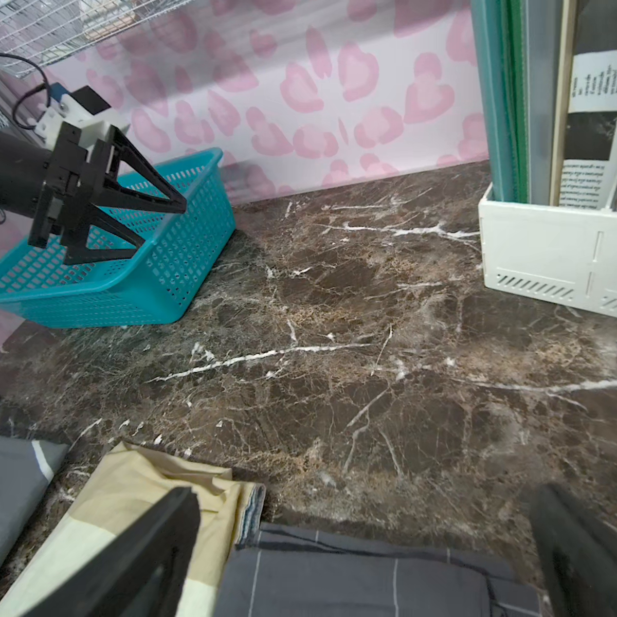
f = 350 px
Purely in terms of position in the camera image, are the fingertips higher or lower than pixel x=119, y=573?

higher

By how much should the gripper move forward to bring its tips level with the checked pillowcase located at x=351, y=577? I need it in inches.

2.6 in

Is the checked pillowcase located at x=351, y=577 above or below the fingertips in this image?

below

